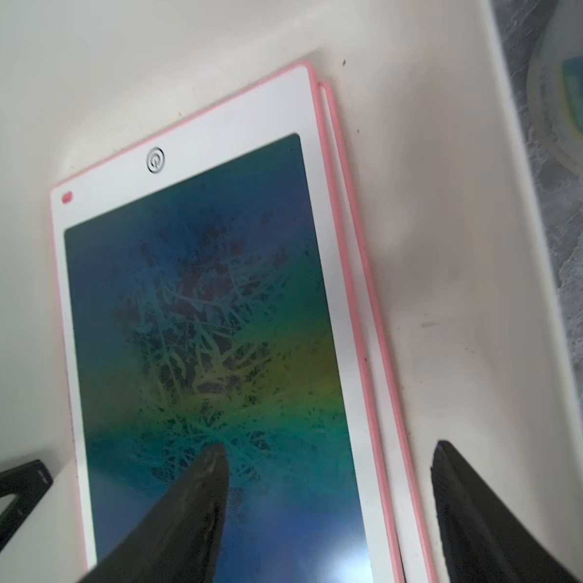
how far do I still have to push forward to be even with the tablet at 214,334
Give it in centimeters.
Looks like 7.7 centimeters.
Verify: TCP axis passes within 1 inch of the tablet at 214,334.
nope
